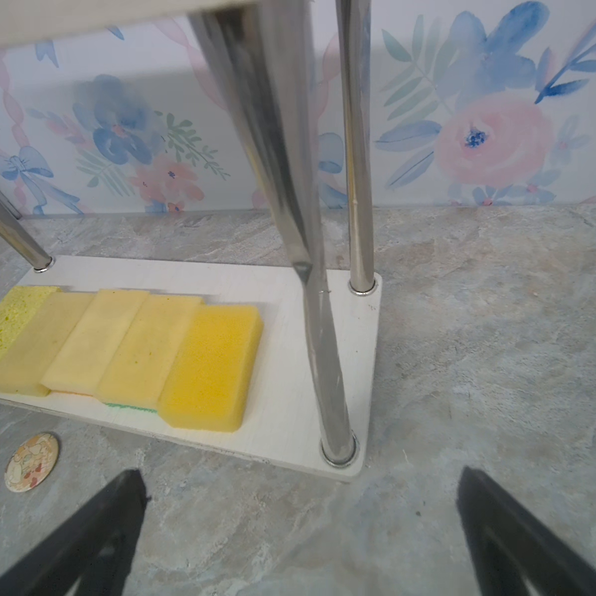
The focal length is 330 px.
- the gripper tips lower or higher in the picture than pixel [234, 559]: higher
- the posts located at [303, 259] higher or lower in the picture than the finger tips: higher
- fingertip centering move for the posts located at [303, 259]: 0.1 inches to the right, 2.1 inches up
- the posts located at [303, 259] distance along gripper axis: 1.1 inches
